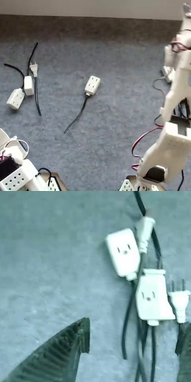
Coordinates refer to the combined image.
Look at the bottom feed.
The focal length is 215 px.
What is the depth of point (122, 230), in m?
0.255
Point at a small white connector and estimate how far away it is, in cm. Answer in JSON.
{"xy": [144, 225], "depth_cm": 23.9}
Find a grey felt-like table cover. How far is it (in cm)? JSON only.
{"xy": [19, 242], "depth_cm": 24.7}
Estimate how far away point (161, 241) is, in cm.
25.8
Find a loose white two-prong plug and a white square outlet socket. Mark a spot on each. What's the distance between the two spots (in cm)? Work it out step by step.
Loose white two-prong plug: at (181, 302), depth: about 24.7 cm
White square outlet socket: at (122, 253), depth: about 23.5 cm
Gap across the image: about 8.7 cm
Depth gap = 24.7 - 23.5 = 1.2 cm
Straight-line distance = sqrt(gap across the image^2 + depth gap^2) = sqrt(8.7^2 + 1.2^2) = 8.8 cm
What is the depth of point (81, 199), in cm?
25.1
